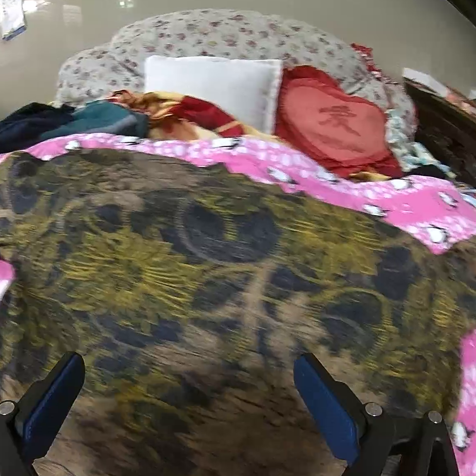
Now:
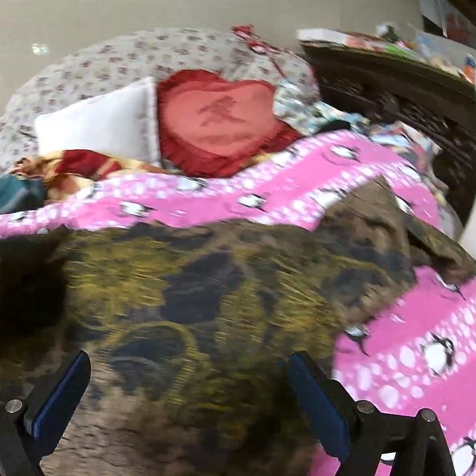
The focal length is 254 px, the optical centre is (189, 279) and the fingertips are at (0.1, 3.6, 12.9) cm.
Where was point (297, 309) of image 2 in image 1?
[443, 309]
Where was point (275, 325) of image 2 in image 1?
[431, 318]
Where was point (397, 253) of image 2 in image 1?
out of view
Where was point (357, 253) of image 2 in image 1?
[471, 283]
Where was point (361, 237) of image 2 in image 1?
out of view
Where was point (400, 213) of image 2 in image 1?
out of view
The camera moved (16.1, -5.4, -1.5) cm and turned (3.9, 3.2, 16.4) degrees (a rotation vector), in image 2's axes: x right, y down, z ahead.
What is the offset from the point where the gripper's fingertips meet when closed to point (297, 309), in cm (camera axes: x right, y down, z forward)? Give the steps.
Same point in image 1: (443, 309)
Lens distortion: too large to triangulate
Depth ≈ 18.2 cm
Right of the camera ≈ 8.3 cm
Down from the camera ≈ 2.3 cm
From the fingertips = (right, down, depth) - fingertips = (8.3, 2.3, 18.2) - (0.1, 3.6, 12.9) = (8.2, -1.3, 5.3) cm
Between the fingers? no
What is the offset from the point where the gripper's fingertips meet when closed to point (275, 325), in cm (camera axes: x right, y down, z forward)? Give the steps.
Same point in image 1: (431, 318)
Lens distortion: too large to triangulate
Depth ≈ 18.2 cm
Right of the camera ≈ 6.5 cm
Down from the camera ≈ 3.4 cm
From the fingertips = (right, down, depth) - fingertips = (6.5, 3.4, 18.2) - (0.1, 3.6, 12.9) = (6.4, -0.2, 5.3) cm
Between the fingers? no
